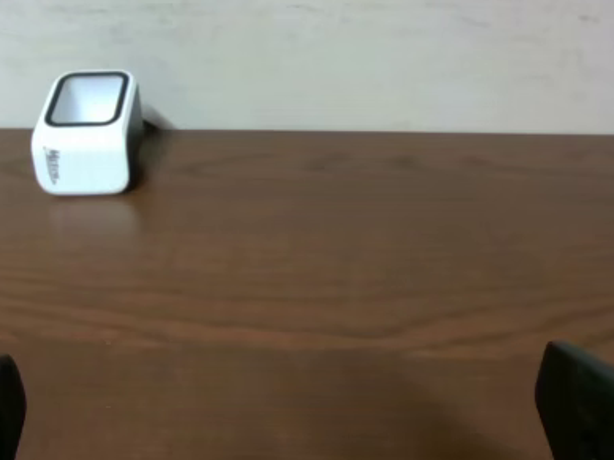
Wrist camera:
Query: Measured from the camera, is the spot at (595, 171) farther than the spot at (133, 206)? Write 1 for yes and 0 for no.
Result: 1
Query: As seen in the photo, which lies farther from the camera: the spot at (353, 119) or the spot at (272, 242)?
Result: spot at (353, 119)
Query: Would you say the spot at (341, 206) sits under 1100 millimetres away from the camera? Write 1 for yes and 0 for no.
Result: 1
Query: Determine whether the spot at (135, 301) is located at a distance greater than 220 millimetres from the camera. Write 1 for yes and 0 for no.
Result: 1
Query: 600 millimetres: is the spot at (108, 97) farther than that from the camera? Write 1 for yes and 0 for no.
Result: 0
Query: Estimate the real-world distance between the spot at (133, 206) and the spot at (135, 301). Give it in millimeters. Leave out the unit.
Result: 132
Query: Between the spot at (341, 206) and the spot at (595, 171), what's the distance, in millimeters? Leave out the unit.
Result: 271
